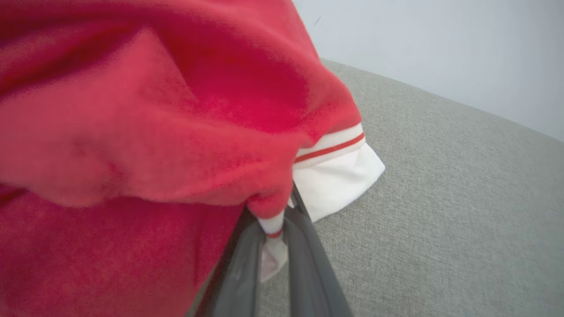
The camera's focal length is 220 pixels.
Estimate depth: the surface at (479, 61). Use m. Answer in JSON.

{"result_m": 0.374}

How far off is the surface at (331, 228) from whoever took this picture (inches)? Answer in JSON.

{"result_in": 5.7}

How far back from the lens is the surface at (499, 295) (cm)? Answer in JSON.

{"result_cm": 13.5}

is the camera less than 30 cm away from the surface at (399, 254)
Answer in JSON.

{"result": true}

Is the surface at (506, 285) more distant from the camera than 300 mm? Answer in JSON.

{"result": false}

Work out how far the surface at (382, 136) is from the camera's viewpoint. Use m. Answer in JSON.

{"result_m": 0.203}

